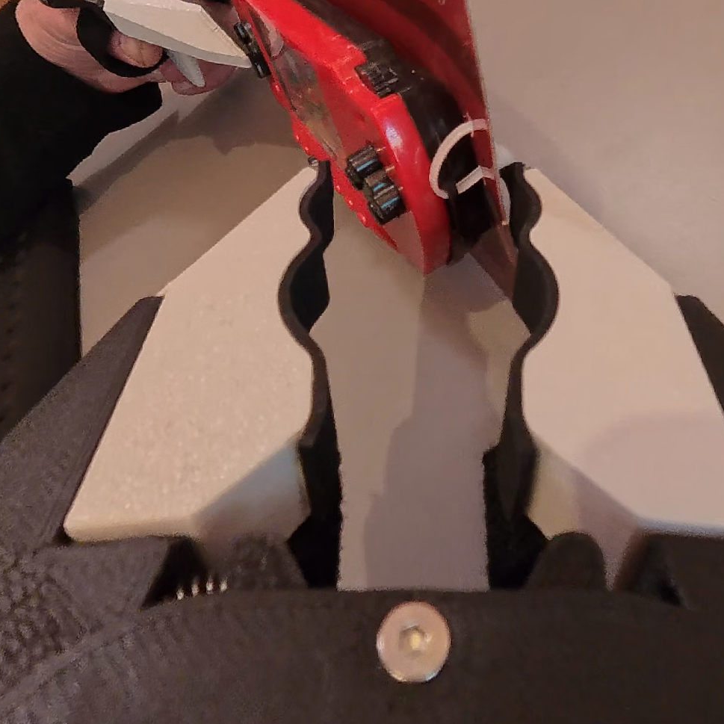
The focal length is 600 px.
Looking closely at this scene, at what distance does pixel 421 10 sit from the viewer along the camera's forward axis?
4.51 inches

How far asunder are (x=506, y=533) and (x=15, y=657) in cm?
12.9

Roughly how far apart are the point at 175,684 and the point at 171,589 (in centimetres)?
1.3

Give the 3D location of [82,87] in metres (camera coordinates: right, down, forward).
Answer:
(-0.171, -0.171, 0.362)

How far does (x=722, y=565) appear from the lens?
0.061 meters

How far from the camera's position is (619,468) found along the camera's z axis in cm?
6.9

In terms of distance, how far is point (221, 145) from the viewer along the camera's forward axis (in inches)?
13.78

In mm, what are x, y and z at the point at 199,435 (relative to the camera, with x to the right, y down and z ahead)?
(-18, 7, 77)

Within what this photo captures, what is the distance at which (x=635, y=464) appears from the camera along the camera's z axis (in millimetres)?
70

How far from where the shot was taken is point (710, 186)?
157 mm

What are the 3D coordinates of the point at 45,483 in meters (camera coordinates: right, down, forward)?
(-0.033, 0.012, 0.074)

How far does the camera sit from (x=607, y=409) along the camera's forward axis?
0.246 feet

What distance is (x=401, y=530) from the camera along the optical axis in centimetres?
19.1

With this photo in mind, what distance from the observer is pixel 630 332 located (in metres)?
0.084
